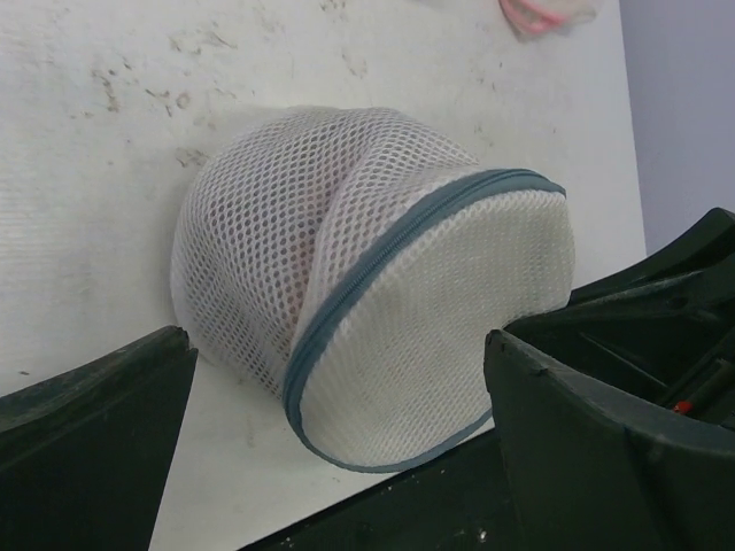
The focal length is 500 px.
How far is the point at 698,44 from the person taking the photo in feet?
2.213

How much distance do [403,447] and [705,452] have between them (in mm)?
193

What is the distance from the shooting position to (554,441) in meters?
0.096

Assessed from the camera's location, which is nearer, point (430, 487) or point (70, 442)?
point (70, 442)

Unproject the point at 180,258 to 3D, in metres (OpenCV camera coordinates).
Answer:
(-0.086, -0.008, 0.226)

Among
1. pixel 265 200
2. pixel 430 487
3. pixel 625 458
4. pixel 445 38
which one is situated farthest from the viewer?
pixel 445 38

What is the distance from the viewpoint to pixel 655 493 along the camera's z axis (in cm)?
6.4

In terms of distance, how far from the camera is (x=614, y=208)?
0.634m

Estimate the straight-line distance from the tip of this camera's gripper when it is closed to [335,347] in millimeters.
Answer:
29

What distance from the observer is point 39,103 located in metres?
0.230

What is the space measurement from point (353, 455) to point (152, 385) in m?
0.125

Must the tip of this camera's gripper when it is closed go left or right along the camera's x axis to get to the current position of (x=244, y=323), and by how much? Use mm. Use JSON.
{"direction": "left", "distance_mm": 44}

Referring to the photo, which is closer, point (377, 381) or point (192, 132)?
point (377, 381)

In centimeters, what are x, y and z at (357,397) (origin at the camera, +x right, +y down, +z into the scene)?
(-0.4, 5.0, 20.4)

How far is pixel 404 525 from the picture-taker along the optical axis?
1.198ft

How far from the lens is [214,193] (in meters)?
0.211

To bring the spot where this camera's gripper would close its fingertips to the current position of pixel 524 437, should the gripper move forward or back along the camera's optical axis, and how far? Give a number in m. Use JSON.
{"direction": "back", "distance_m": 0.036}

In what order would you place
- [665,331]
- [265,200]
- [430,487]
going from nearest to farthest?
[265,200], [665,331], [430,487]

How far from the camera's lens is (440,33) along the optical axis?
430 mm

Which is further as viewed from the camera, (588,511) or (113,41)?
(113,41)

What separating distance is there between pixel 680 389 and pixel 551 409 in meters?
0.182

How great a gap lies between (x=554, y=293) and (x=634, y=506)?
19.6cm

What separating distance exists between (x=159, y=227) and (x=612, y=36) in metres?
0.658

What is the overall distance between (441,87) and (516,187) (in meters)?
0.268

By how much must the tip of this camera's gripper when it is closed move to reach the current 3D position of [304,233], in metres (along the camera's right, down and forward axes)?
(-0.014, -0.035, 0.040)

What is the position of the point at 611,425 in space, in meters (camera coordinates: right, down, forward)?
(0.038, 0.023, 0.078)

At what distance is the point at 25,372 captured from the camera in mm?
219
